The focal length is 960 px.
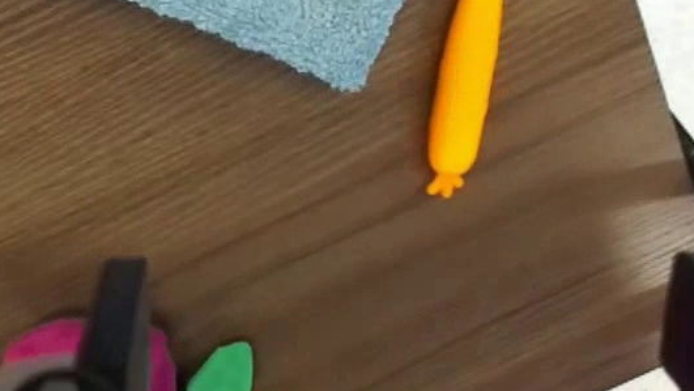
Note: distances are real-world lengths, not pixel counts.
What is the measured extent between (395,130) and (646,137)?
11.3 centimetres

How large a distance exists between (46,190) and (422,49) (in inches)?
6.51

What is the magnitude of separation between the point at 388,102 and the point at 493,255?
0.299ft

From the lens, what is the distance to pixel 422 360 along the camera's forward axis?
459 millimetres

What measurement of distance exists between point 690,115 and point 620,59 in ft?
2.779

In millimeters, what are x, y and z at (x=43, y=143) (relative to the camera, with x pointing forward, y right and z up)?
(378, -123, 21)

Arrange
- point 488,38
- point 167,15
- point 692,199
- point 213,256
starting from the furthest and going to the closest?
point 692,199 → point 213,256 → point 488,38 → point 167,15

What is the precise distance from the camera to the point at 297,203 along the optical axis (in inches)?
16.23

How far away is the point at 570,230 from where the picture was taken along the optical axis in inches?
17.54

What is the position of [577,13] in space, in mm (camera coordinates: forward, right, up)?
(405, 93, 75)

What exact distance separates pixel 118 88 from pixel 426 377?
202mm

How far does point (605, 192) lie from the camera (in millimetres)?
442

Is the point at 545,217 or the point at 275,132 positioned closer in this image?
the point at 275,132

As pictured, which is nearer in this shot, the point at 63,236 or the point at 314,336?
the point at 63,236

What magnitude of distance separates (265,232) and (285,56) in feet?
0.302

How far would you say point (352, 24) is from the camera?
0.353m

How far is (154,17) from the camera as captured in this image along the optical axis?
1.206 ft

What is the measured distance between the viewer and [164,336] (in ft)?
1.349

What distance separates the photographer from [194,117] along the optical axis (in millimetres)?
388

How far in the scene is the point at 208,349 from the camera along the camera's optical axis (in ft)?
1.418

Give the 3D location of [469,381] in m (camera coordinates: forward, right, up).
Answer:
(0.469, 0.058, -0.089)

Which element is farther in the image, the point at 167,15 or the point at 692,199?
the point at 692,199

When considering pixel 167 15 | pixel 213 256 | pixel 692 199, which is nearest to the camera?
pixel 167 15
